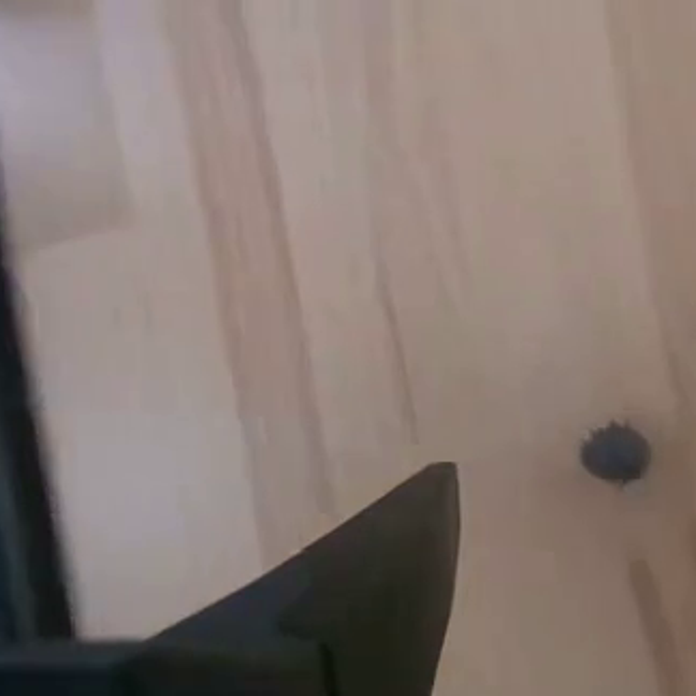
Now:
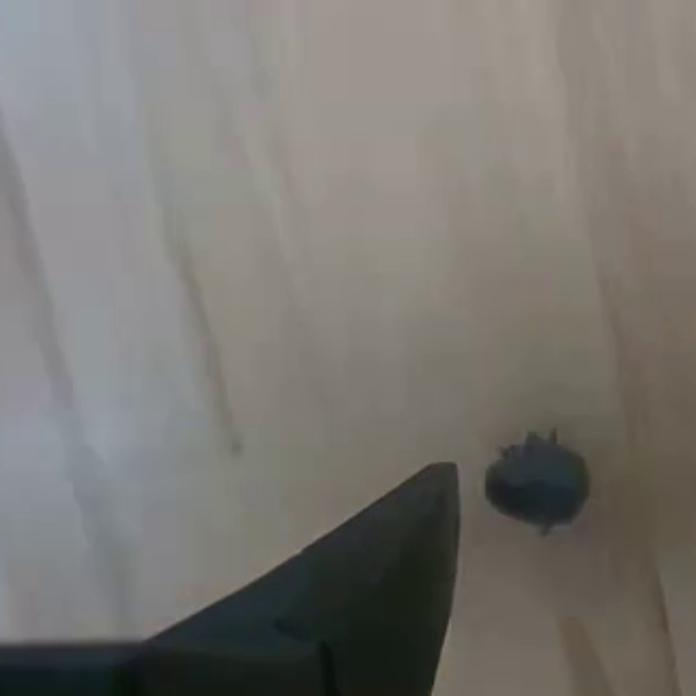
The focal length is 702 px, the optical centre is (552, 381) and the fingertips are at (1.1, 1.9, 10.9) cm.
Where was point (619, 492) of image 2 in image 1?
[671, 462]
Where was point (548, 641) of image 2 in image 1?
[619, 577]
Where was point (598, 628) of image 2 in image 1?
[657, 566]
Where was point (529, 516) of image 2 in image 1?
[609, 478]
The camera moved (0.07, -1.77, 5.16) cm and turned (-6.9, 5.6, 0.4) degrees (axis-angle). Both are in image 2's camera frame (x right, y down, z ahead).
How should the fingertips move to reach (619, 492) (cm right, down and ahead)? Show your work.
Same point in image 1: (671, 462)
Lens distortion: small
With the camera's turn undone = (671, 462) rotated by (6.9, -5.6, -0.4) degrees = (601, 376)
Disparity in y = 376 - 492 = -116 px
Pixels from centre = 376 - 381 = -5 px
Depth = (focal length × move down - pixels from centre × move ahead) / disparity = (702 × (-1.77) - (-5) × 5.16) / (-116) = (-1242.54 - (-25.8)) / (-116) = -1216.74 / (-116) = 10.5 cm
Right of the camera = (x - centre x) × depth / focal length = (619 - 552) × 10.5 / 702 = 1.0 cm
Down from the camera = (y - centre y) × depth / focal length = (492 - 381) × 10.5 / 702 = 1.7 cm
From the fingertips = (right, down, depth) - fingertips = (1.0, 1.7, 10.5) - (1.1, 1.9, 10.9) = (-0.1, -0.2, -0.4) cm
Would the fingertips close on that exact spot? yes
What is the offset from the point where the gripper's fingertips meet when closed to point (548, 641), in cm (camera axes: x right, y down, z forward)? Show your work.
Same point in image 1: (619, 577)
Lens distortion: small
With the camera's turn undone = (619, 577) rotated by (6.9, -5.6, -0.4) degrees = (550, 487)
Disparity in y = 487 - 641 = -154 px
Pixels from centre = 487 - 381 = 106 px
Depth = (focal length × move down - pixels from centre × move ahead) / disparity = (702 × (-1.77) - 106 × 5.16) / (-154) = (-1242.54 - 546.96) / (-154) = -1789.5 / (-154) = 11.6 cm
Right of the camera = (x - centre x) × depth / focal length = (548 - 552) × 11.6 / 702 = -0.1 cm
Down from the camera = (y - centre y) × depth / focal length = (641 - 381) × 11.6 / 702 = 4.3 cm
From the fingertips = (right, down, depth) - fingertips = (-0.1, 4.3, 11.6) - (1.1, 1.9, 10.9) = (-1.2, 2.4, 0.7) cm
Would the fingertips close on that exact spot? no
